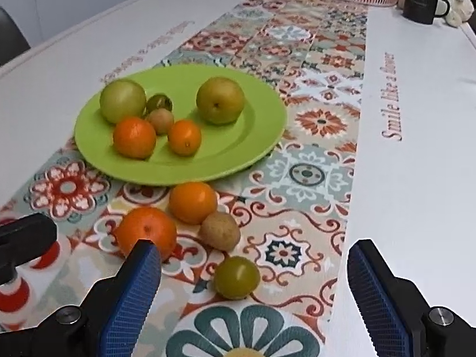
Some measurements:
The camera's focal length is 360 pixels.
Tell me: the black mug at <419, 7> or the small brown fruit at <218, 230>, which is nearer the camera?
The small brown fruit
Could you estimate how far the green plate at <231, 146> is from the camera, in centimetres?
Around 33.2 cm
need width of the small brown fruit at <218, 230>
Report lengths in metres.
Around 0.028 m
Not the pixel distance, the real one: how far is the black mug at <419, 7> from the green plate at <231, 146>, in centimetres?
Around 68.6 cm
